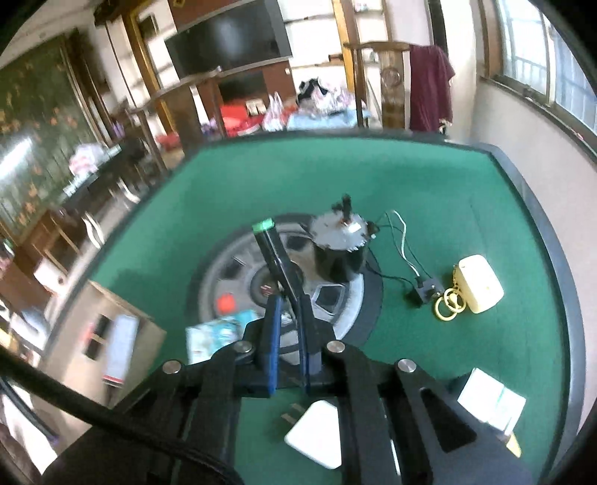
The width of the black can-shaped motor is 0.067 m.
